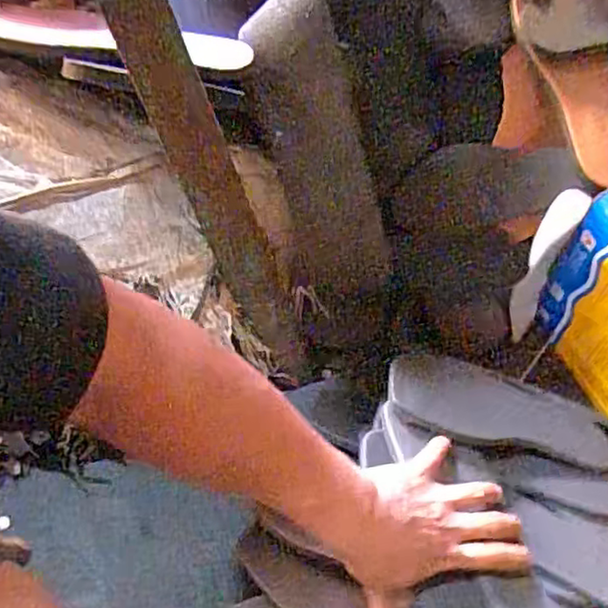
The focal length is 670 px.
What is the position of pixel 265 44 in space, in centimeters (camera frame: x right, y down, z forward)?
(-3.6, -23.7, 60.3)

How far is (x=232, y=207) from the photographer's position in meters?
0.626

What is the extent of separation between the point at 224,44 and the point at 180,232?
0.579 ft

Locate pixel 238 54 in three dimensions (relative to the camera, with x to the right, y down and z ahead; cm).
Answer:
(-6.1, -22.8, 60.6)

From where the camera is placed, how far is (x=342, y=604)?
1.901 ft

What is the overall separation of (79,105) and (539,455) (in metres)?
0.522

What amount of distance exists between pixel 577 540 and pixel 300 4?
542 millimetres

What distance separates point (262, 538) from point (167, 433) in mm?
242

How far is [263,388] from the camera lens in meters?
0.414

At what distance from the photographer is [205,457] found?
1.376 ft

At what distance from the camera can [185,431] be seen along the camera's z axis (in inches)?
16.03

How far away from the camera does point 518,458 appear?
62.2cm

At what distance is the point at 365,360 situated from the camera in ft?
2.461

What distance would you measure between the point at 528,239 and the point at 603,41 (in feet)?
0.796

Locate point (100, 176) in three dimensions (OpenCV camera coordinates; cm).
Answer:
(-17.0, -10.8, 55.6)

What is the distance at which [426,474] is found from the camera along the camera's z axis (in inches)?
21.51

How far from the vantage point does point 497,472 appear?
1.977ft

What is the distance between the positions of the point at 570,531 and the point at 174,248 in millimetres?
437
